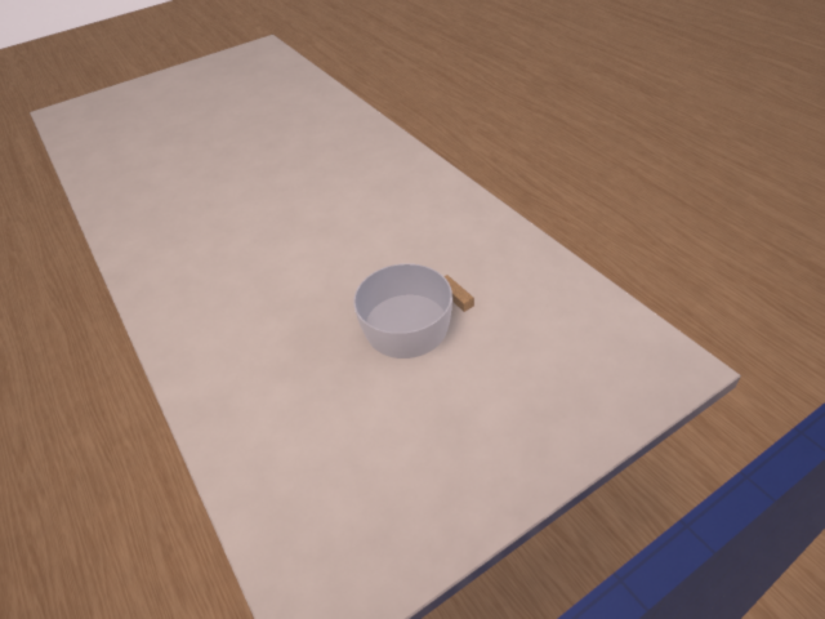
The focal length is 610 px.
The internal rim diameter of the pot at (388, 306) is 5.4 inches.
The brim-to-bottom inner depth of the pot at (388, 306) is 2.3 inches.
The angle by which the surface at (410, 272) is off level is 86°.
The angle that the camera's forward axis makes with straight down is 44°.
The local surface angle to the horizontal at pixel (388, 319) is 0°.
